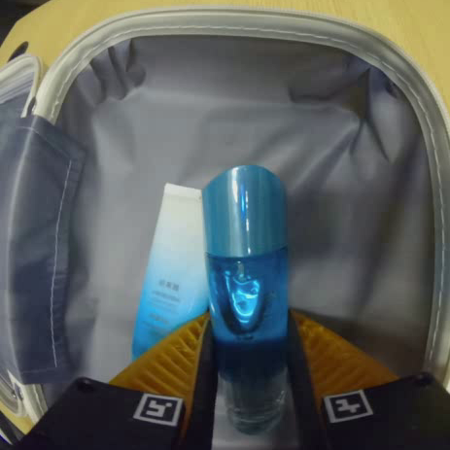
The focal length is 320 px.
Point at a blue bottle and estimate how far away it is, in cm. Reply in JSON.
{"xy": [242, 195], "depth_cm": 11.1}
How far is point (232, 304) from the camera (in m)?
0.116
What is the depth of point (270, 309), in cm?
11.6
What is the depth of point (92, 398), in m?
0.065
